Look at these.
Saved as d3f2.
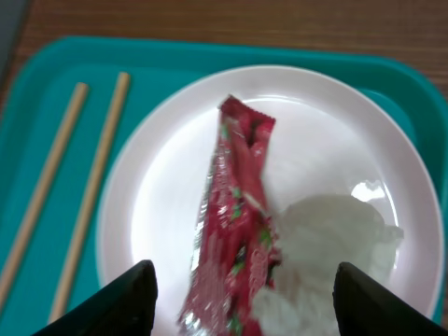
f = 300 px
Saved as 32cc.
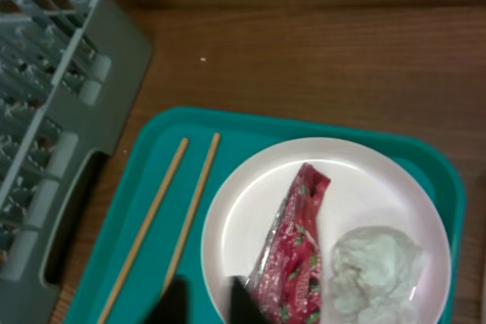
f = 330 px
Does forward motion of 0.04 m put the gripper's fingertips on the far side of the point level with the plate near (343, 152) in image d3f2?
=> no
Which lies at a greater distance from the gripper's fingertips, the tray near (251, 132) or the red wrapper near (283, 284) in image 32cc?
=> tray
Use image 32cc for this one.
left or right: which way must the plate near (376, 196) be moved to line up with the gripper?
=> left
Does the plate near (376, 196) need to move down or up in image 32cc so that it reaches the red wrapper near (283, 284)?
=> down
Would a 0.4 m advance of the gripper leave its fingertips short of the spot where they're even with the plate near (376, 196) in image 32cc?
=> no
